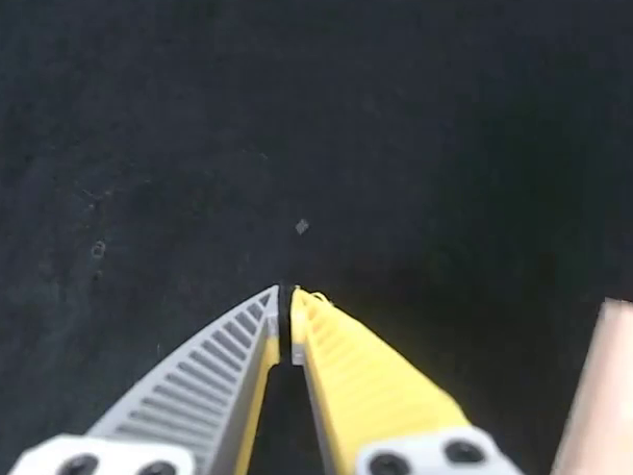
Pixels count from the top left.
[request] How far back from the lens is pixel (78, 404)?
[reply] ~148 millimeters.
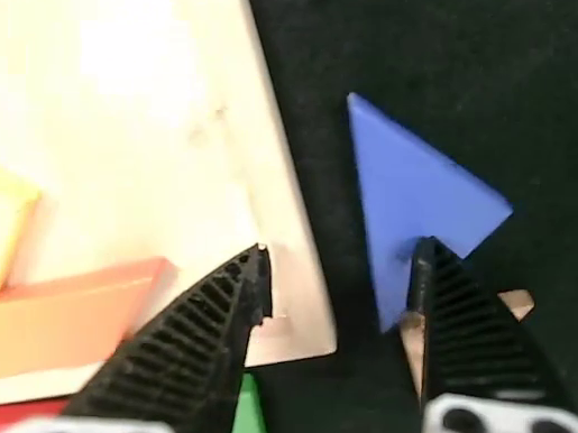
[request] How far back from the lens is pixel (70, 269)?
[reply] ~146 millimeters.
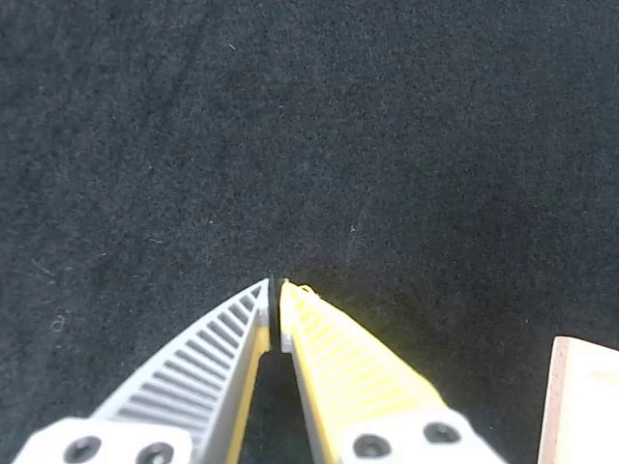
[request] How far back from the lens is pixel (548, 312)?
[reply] ~173 millimeters.
